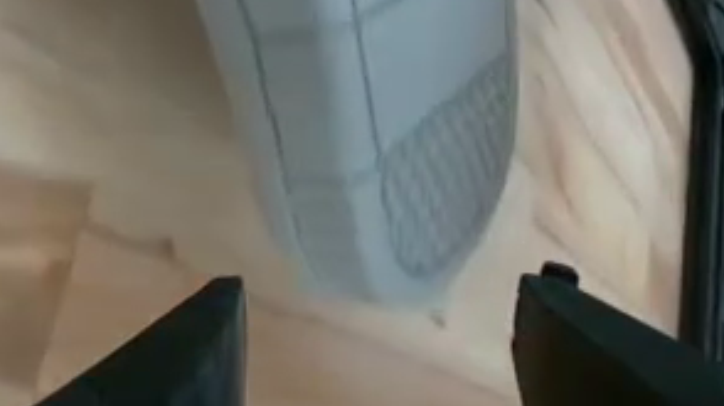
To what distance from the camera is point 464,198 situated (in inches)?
6.78

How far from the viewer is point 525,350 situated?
4.02 inches

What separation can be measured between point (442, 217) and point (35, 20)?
88 millimetres

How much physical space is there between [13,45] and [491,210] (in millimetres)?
109

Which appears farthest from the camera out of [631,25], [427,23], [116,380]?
[631,25]

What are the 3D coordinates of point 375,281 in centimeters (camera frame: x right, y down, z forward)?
(0.2, 1.4, 14.6)

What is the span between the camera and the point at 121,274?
0.165 meters

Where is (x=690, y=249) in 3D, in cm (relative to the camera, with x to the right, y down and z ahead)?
(27.7, 3.9, 69.3)

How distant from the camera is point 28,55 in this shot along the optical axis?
14.5cm

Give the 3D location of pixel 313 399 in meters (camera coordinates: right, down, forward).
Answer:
(-0.014, 0.055, 0.227)

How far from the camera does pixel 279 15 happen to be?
120 mm

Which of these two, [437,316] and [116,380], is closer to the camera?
[116,380]

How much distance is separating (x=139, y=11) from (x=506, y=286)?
0.229 meters

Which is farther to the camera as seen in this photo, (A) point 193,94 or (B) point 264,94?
(A) point 193,94

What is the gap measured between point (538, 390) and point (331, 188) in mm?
51

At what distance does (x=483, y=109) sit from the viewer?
0.576ft

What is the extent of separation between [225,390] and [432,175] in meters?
0.079

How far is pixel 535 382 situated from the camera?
99 mm

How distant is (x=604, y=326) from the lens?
0.292ft

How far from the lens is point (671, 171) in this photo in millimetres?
647

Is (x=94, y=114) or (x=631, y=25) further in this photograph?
(x=631, y=25)

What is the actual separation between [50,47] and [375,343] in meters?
0.145

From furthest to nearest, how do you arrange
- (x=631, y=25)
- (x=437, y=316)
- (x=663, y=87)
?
(x=663, y=87) → (x=631, y=25) → (x=437, y=316)
